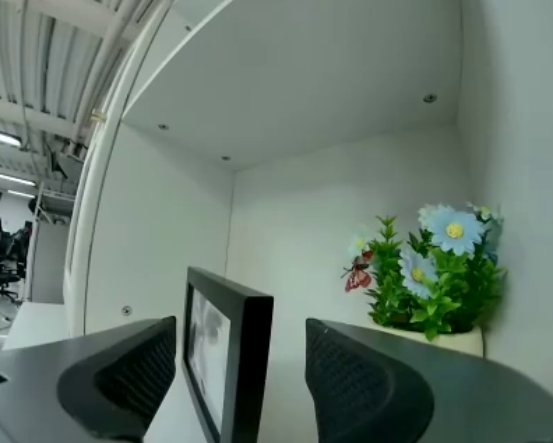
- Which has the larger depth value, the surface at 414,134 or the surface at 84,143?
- the surface at 84,143
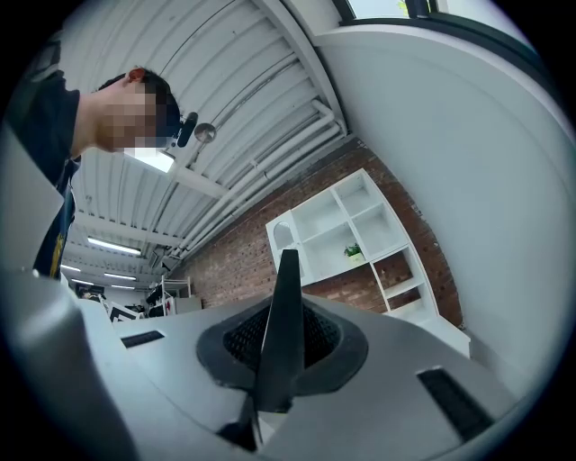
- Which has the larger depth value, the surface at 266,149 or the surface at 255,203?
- the surface at 255,203
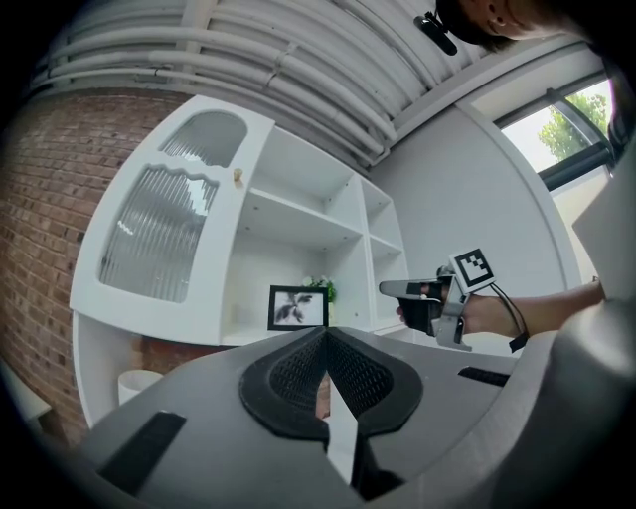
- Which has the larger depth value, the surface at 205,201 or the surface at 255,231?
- the surface at 255,231
